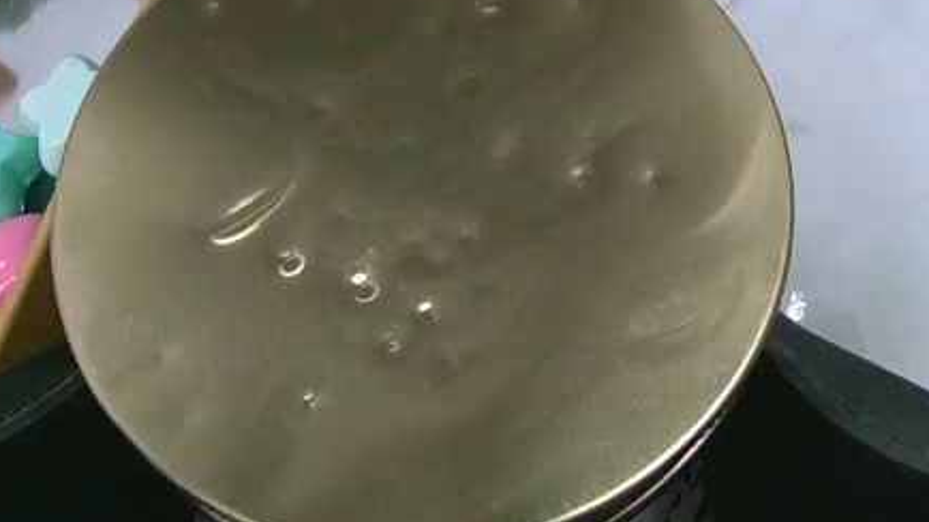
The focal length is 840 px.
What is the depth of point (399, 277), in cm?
8.6
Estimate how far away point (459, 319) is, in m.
0.084
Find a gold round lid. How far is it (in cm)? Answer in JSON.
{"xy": [422, 212], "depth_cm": 8.9}
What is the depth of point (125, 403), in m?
0.081
